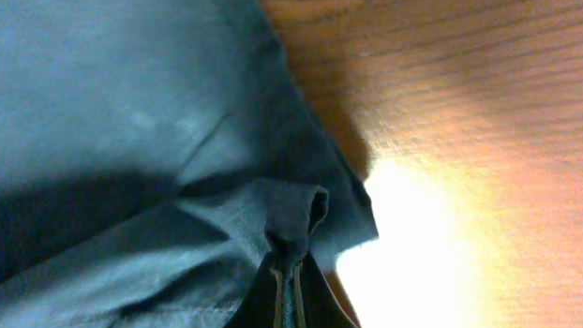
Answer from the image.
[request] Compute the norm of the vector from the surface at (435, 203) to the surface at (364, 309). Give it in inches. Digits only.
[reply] 2.5
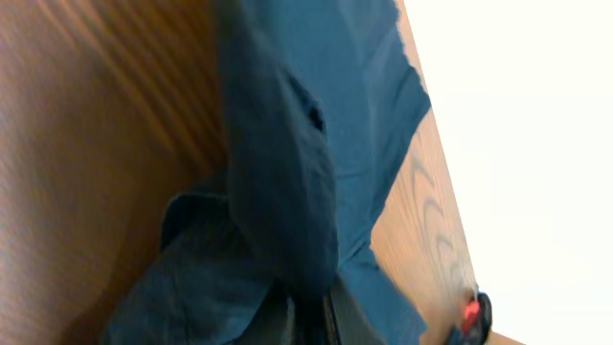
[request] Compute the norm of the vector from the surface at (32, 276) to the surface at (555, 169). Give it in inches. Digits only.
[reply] 23.5
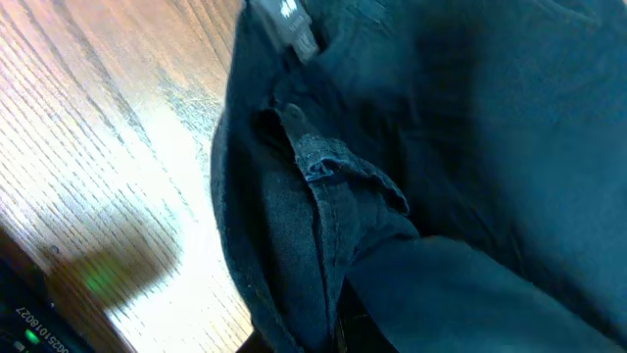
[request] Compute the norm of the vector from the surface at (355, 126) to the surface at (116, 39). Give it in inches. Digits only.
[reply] 6.9
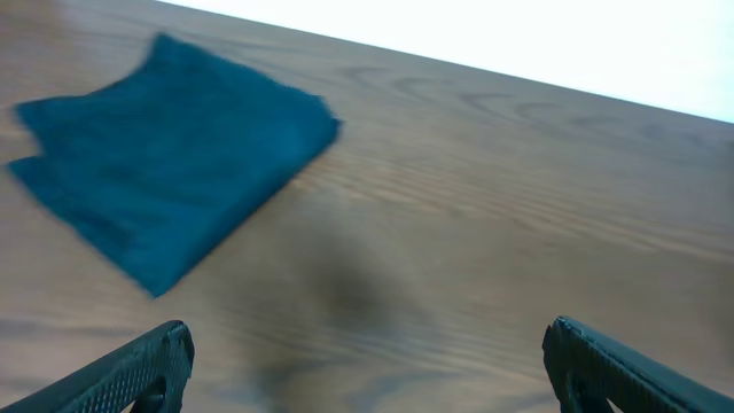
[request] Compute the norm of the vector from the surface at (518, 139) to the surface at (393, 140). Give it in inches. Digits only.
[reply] 7.9
